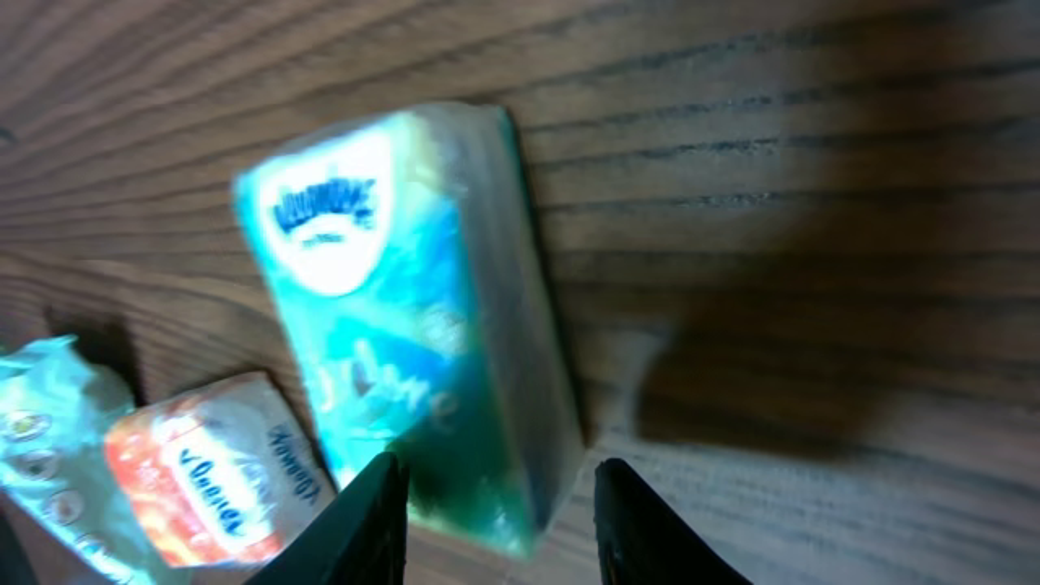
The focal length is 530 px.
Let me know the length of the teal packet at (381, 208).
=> roughly 7.2 cm
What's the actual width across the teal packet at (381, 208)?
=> roughly 4.9 cm
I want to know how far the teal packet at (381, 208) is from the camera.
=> roughly 7.9 cm
